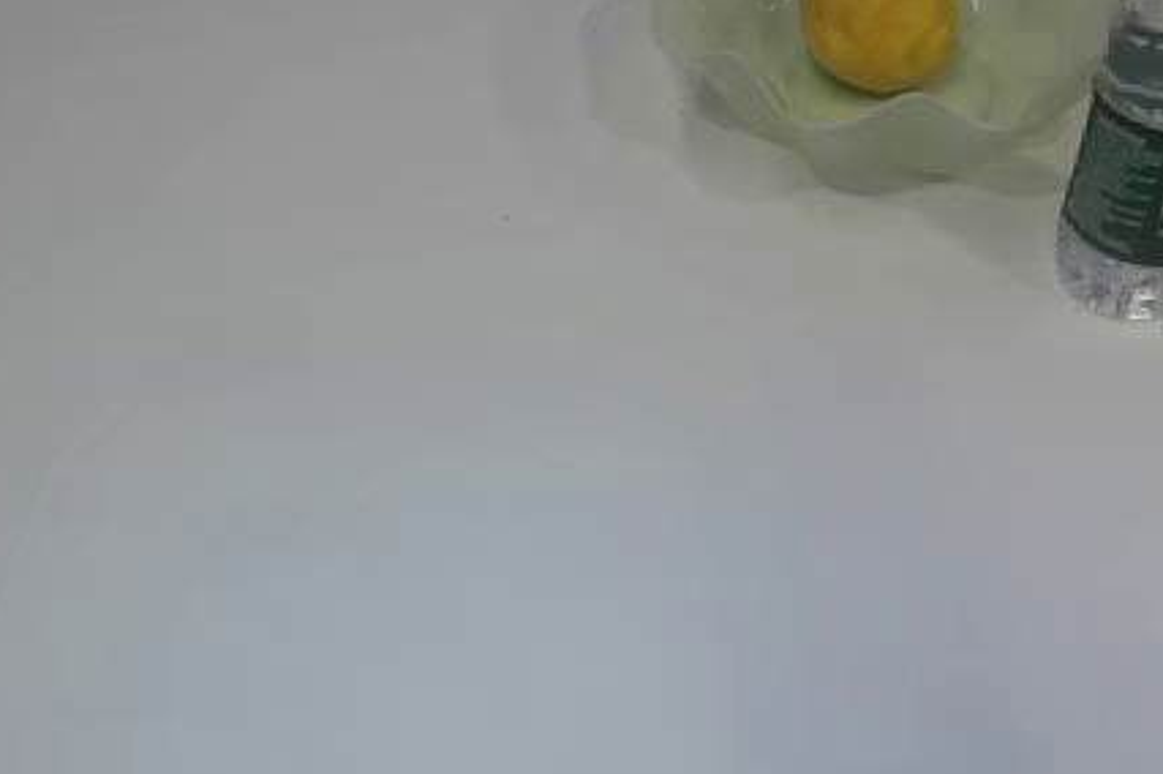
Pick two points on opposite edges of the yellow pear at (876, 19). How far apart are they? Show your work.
Real span: about 6.3 cm
Opposite edges: (804, 19), (957, 19)
Span in pixels = 957 - 804 = 153 px
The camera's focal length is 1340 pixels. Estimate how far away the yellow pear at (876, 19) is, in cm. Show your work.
Distance = focal length * real span / span in pixels = 1340 * 6.3 / 153 = 55.2 cm
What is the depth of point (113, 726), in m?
0.381
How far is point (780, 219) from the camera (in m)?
0.533
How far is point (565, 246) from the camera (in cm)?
51.9
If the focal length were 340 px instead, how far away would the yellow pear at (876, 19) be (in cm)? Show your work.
Distance = focal length * real span / span in pixels = 340 * 6.3 / 153 = 14.0 cm
